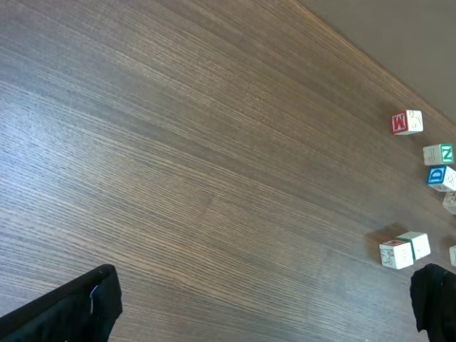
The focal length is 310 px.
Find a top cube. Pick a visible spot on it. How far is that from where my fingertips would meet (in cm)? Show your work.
Where the fingertips would meet: pixel (267, 280), depth ≈ 9.5 cm
Top cube: pixel (407, 120), depth ≈ 43.5 cm
Ahead = object depth − fingertip depth = 43.5 − 9.5 = 34.0 cm
Right of the fingertips ≈ 19.4 cm
Down from the fingertips ≈ -10.7 cm
Straight-line distance = √(ahead² + right² + down²) = √(34.0² + 19.4² + (-10.7)²) = 40.6 cm
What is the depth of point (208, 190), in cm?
33.8
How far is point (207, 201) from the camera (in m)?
0.336
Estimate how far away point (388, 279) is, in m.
0.431
